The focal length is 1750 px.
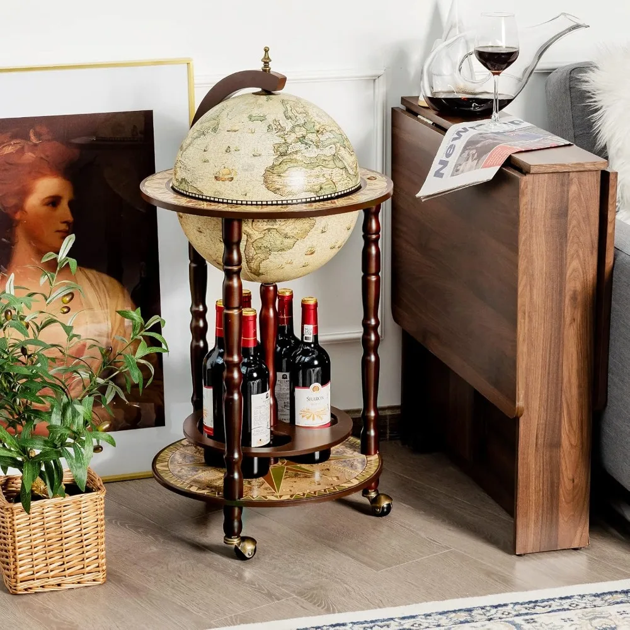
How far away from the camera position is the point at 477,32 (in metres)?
3.78

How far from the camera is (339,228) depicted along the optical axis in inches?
147

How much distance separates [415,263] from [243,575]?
107 cm

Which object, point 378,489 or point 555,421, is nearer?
point 555,421

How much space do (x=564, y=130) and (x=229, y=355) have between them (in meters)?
1.30

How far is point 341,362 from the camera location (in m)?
4.89

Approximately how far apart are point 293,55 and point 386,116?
0.34 m

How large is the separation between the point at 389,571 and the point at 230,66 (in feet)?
4.43

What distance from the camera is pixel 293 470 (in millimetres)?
4111

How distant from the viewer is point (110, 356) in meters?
4.43

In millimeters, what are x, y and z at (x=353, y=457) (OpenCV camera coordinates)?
(92, 345, 4244)

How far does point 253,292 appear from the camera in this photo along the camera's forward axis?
4697mm

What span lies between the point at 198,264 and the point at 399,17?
843mm

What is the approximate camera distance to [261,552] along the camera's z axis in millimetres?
3949

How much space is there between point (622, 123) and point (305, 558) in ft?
4.23

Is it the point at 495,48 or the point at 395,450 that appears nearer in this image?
the point at 495,48

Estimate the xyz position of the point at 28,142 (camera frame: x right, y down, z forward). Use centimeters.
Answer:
(-68, -41, 416)

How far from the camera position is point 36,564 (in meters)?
3.64

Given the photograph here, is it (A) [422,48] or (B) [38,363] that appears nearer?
(B) [38,363]

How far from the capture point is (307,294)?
476 centimetres

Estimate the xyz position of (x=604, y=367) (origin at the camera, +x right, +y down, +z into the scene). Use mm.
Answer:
(622, 113, 3760)
